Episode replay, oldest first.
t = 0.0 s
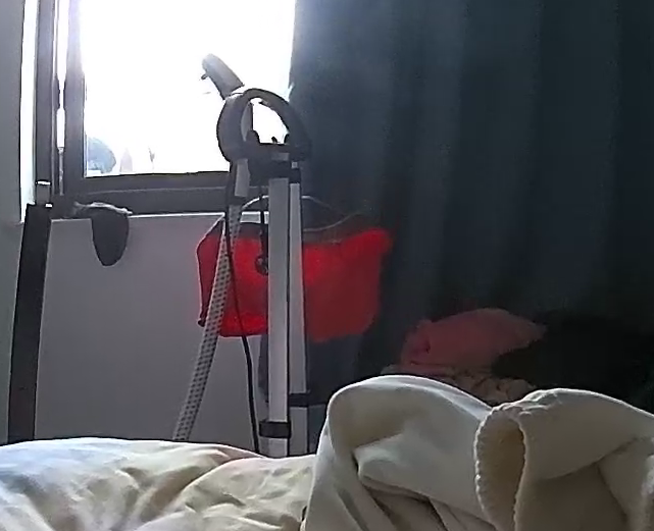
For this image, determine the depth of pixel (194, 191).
1.87 metres
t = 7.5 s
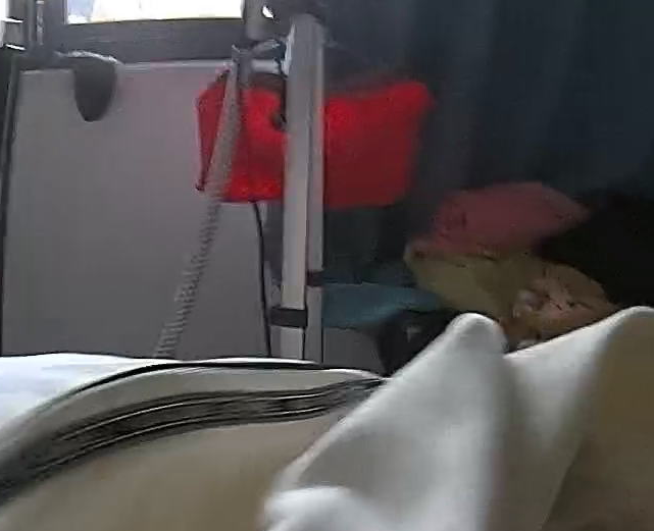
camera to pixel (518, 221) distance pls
1.32 metres
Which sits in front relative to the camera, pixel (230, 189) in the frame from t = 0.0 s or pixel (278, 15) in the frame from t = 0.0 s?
pixel (230, 189) in the frame from t = 0.0 s
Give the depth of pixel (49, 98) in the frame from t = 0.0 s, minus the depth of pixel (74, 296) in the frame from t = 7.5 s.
0.31 metres
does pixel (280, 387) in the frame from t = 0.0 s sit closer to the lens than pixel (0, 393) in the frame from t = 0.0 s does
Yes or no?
yes
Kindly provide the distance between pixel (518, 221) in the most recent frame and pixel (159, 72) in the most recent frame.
0.80 metres
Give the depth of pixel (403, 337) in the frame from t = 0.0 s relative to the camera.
1.70 metres
